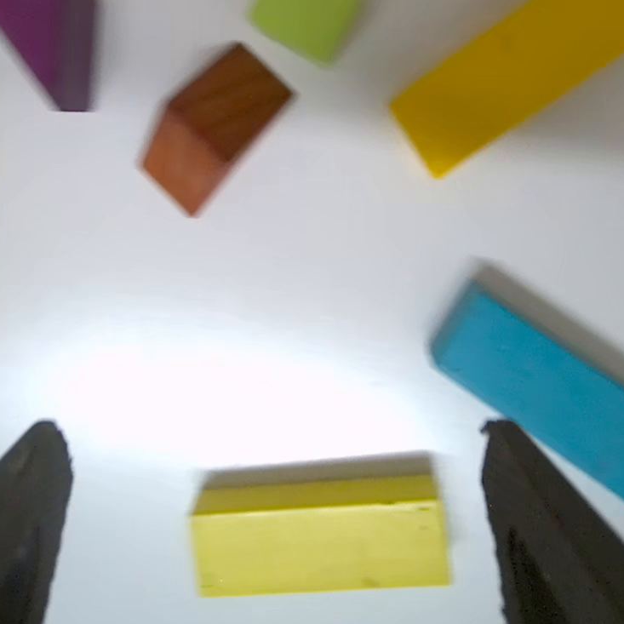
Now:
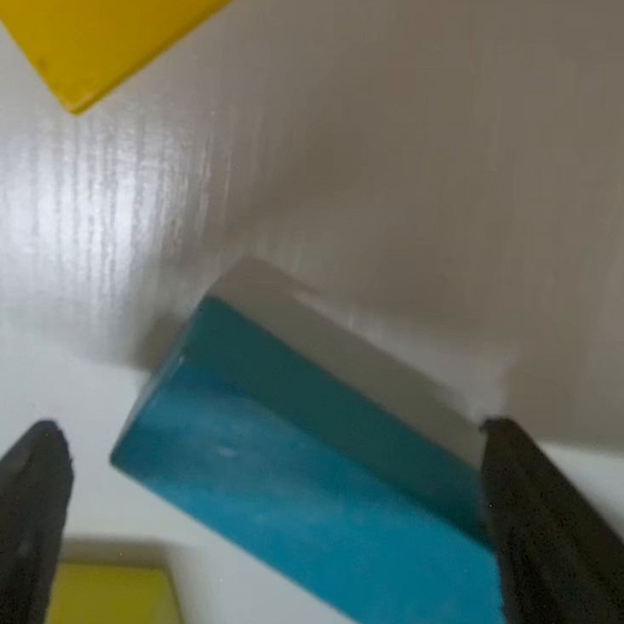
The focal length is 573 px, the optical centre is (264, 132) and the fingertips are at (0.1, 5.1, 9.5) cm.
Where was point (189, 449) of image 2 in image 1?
[479, 344]
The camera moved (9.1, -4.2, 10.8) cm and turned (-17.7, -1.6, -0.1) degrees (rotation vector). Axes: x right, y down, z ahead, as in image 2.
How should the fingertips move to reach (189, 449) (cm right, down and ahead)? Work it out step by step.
In image 1: (479, 344)
Lens distortion: small
With the camera's turn undone = (479, 344) rotated by (17.7, 1.6, 0.1) degrees = (483, 160)
Shift in x = 483 - 189 = 294 px
Pixels from centre = 483 - 264 = 219 px
Depth = (focal length * move right - pixels from centre * move ahead) / shift = (573 * 9.1 - 219 * 10.8) / 294 = (5214.3 - 2365.2) / 294 = 2849.1 / 294 = 9.7 cm
Right of the camera ~ -1.3 cm
Down from the camera ~ 5.0 cm
From the fingertips = (right, down, depth) - fingertips = (-1.3, 5.0, 9.7) - (0.1, 5.1, 9.5) = (-1.4, -0.1, 0.2) cm
If I closed now, would that point be between the fingertips? yes
